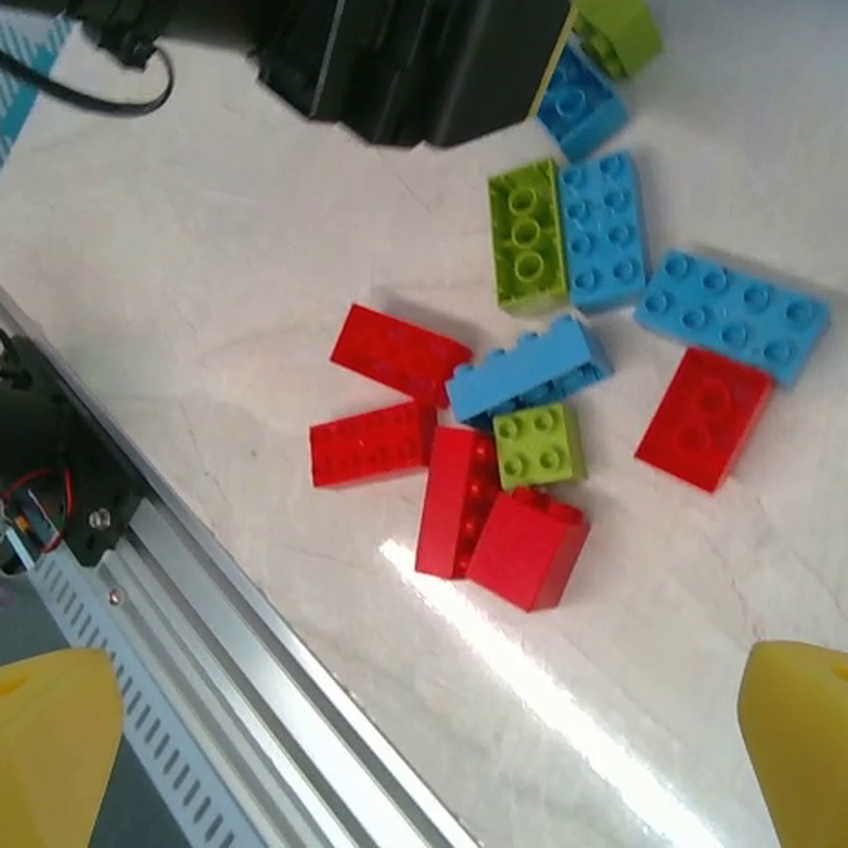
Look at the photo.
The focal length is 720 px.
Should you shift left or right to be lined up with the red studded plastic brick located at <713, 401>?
Right
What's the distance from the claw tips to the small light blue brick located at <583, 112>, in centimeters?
28.6cm
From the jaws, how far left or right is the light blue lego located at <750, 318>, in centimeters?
12.2cm right
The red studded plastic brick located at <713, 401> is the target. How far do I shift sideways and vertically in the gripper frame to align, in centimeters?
10.8cm right and 4.1cm down
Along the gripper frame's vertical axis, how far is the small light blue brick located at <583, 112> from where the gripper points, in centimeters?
5.2cm up
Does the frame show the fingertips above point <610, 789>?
Yes
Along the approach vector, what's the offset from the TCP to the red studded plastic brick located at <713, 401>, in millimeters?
172mm
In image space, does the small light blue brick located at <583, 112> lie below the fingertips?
No
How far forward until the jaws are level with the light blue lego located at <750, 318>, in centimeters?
18.6cm
